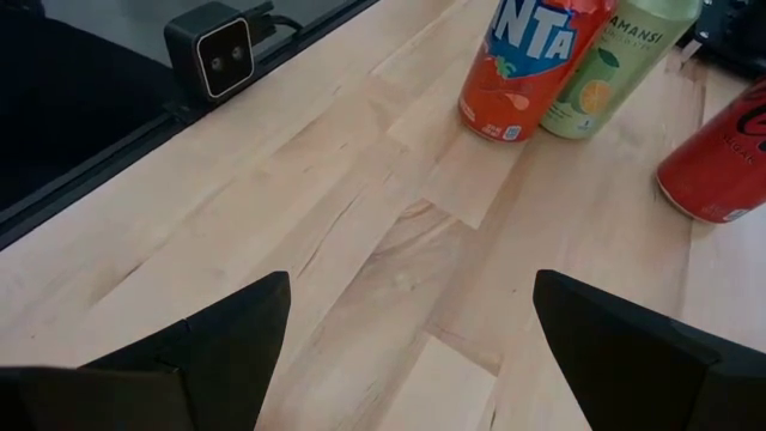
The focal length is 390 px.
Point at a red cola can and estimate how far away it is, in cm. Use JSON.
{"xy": [711, 174], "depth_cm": 27.4}
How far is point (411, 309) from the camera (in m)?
0.215
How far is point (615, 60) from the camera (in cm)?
25.2
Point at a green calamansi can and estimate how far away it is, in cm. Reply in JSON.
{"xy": [650, 23], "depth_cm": 22.8}
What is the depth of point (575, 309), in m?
0.087
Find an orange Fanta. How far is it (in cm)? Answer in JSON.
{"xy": [543, 31], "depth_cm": 22.6}
